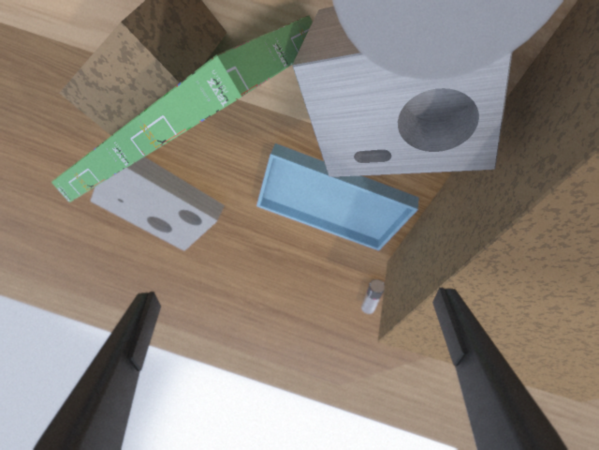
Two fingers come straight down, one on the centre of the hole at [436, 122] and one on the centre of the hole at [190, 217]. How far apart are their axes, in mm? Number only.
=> 213
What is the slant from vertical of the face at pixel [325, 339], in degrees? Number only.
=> 90
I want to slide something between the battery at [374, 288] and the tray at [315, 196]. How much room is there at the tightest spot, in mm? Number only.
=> 63
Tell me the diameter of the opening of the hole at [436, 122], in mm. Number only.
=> 29
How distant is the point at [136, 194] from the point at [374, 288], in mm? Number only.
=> 220
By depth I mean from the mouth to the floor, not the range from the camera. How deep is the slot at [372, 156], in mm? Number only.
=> 8
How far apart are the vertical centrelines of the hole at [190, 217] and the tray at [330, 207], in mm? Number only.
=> 121
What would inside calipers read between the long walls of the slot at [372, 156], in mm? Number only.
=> 7
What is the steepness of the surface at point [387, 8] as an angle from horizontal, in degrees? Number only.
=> 0
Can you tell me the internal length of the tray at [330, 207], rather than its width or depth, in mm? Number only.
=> 96
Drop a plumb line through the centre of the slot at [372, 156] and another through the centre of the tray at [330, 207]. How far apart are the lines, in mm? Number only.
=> 88
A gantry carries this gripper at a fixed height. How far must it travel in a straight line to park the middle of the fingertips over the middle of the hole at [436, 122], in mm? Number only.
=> 46
